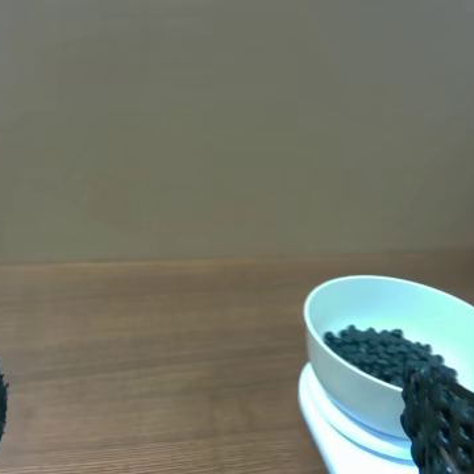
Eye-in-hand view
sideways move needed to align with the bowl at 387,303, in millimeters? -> right by 173
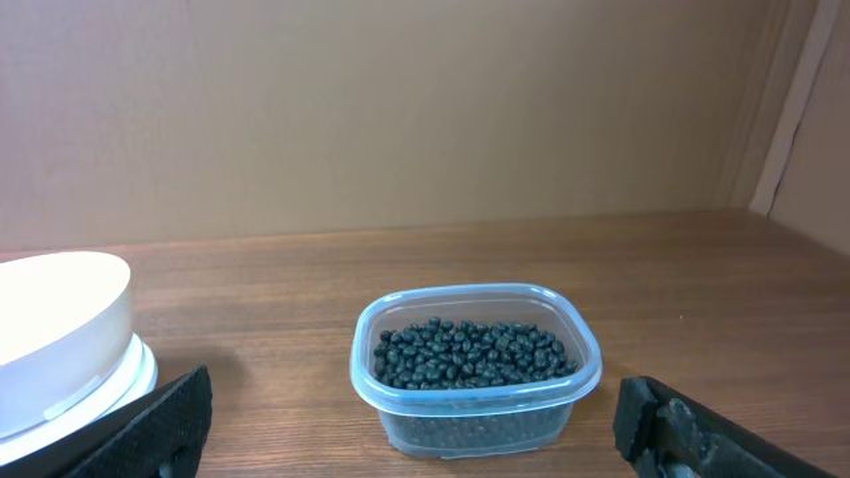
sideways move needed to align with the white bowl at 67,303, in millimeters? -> left by 305
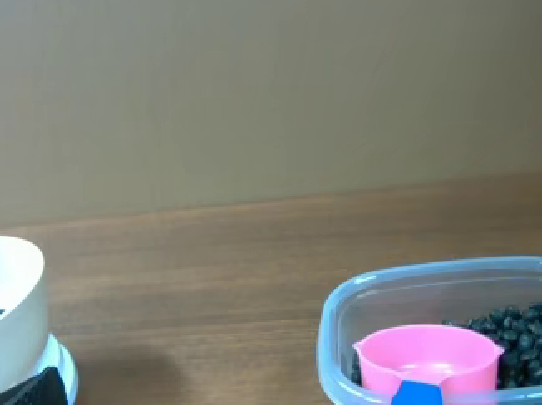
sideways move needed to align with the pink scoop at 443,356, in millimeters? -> right by 65
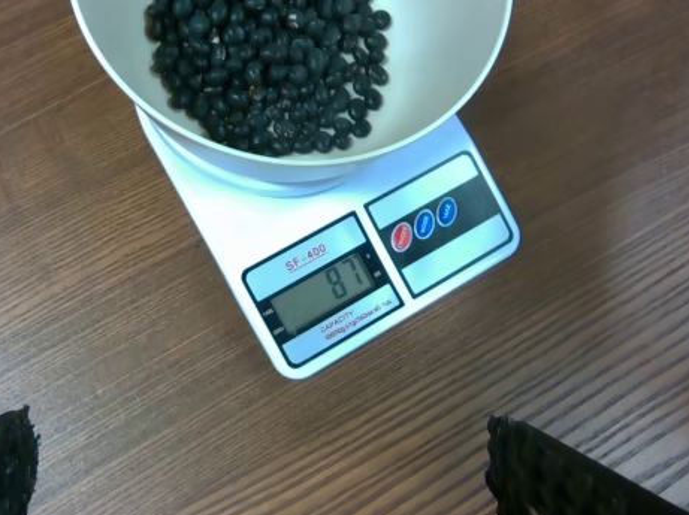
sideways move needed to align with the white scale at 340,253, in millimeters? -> right by 34
